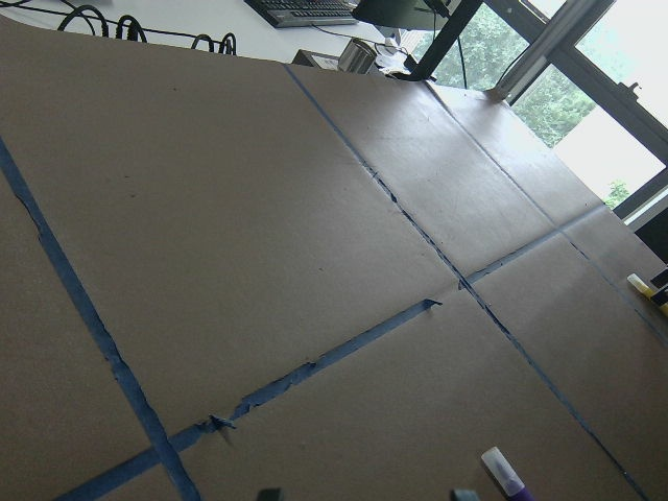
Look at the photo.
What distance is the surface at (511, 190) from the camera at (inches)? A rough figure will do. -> approx. 34 inches
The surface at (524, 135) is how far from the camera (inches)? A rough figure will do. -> approx. 47 inches
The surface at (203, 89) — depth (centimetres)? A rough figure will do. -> approx. 54 centimetres
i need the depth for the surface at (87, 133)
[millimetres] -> approx. 398 millimetres
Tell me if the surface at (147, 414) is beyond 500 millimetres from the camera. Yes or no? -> no
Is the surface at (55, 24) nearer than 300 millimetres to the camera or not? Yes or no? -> no
